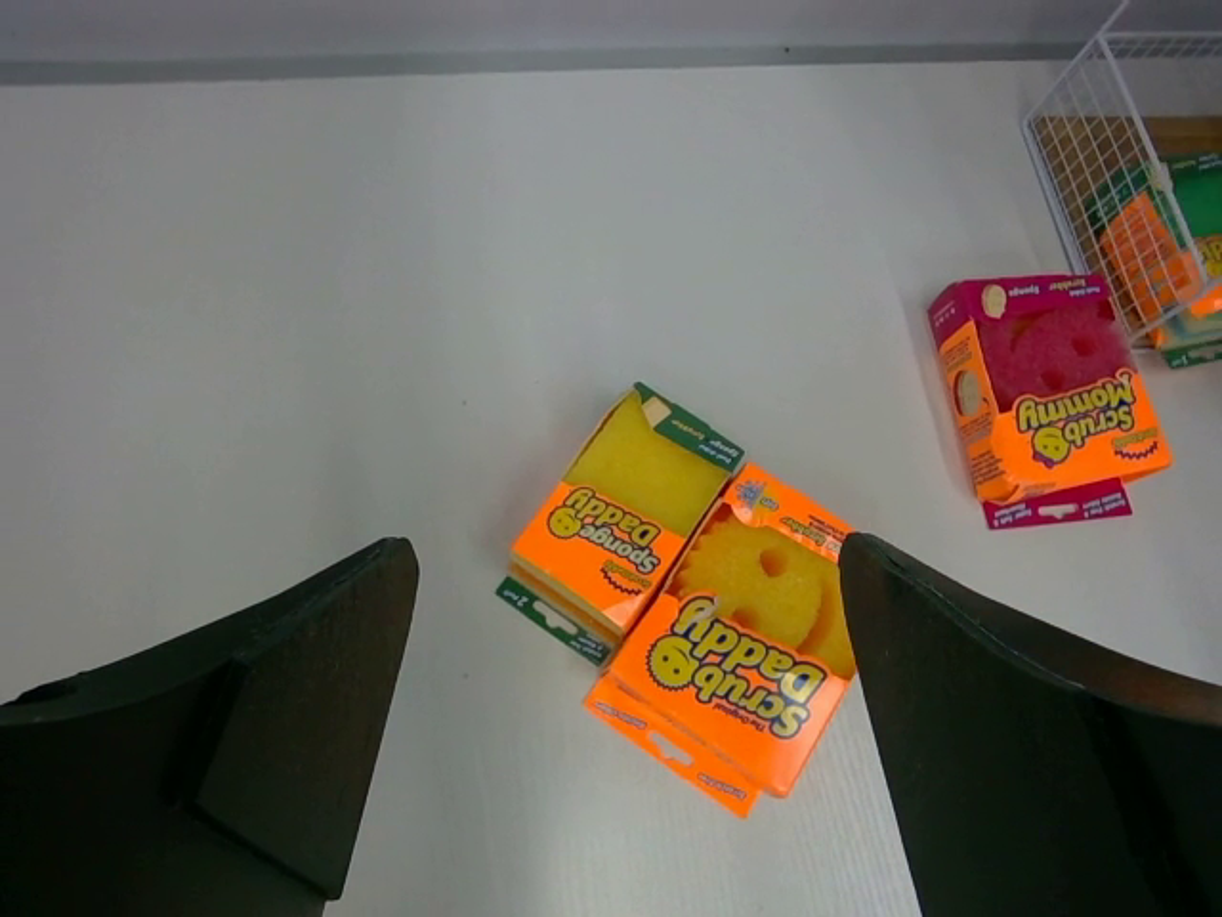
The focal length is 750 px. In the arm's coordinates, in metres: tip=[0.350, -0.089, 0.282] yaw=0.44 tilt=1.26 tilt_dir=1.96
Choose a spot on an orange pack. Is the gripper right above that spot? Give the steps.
Orange pack: at (728, 682)
Where the gripper would land: (562, 684)
Error right in the image: about 0.078 m
Error up in the image: about -0.003 m
Image right, in the arm's axes = (cos(yaw), sin(yaw)) = (cos(0.44), sin(0.44)) = (0.905, 0.426)
Image up, in the arm's axes = (-sin(yaw), cos(yaw)) = (-0.426, 0.905)
Move = error right * image right + error up * image up = 0.078 * (0.905, 0.426) + (-0.003) * (-0.426, 0.905) = (0.072, 0.031) m
Target = tip + move = (0.350, -0.089) + (0.072, 0.031) = (0.422, -0.058) m
Length of the move = sqrt(0.072^2 + 0.031^2) = 0.078 m
Lined up (within 0.02 m)? 0.078 >= 0.02, so no
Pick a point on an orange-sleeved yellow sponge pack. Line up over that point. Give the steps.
Orange-sleeved yellow sponge pack: at (608, 533)
Where the gripper would land: (562, 684)
Error right in the image: about 0.019 m
Error up in the image: about 0.068 m
Image right, in the arm's axes = (cos(yaw), sin(yaw)) = (cos(0.44), sin(0.44)) = (0.905, 0.426)
Image up, in the arm's axes = (-sin(yaw), cos(yaw)) = (-0.426, 0.905)
Move = error right * image right + error up * image up = 0.019 * (0.905, 0.426) + 0.068 * (-0.426, 0.905) = (-0.012, 0.070) m
Target = tip + move = (0.350, -0.089) + (-0.012, 0.070) = (0.338, -0.019) m
Length of the move = sqrt((-0.012)^2 + 0.070^2) = 0.071 m
Lined up to begin with (within 0.02 m)? 0.071 >= 0.02, so no
